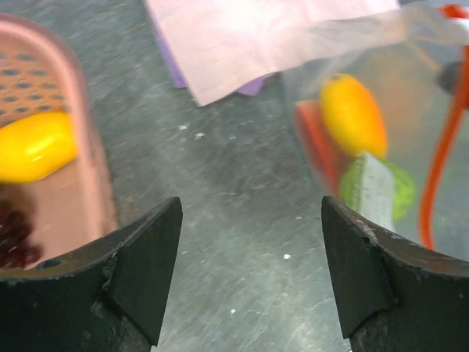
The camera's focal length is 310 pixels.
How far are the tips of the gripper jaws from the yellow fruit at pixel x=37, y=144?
About 10.9 inches.
